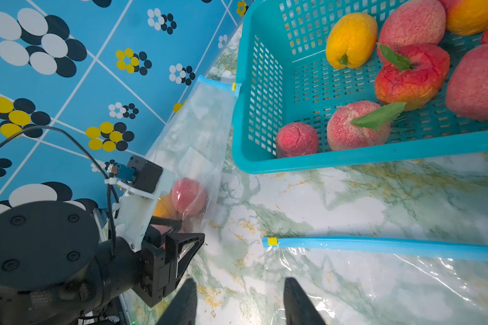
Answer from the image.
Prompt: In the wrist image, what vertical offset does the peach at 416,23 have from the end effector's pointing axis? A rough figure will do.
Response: 0.13 metres up.

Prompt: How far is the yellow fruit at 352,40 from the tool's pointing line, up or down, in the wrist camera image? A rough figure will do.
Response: 0.12 metres up.

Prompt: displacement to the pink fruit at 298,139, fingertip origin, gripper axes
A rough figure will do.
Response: 0.08 metres to the right, 0.01 metres up, 0.18 metres forward.

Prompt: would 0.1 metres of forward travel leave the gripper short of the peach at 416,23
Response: Yes.

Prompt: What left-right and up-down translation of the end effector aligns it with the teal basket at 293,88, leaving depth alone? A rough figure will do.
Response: 0.10 metres to the right, 0.06 metres up.

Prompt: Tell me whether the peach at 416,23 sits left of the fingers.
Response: No.

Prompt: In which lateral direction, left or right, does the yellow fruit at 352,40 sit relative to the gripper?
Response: Right.

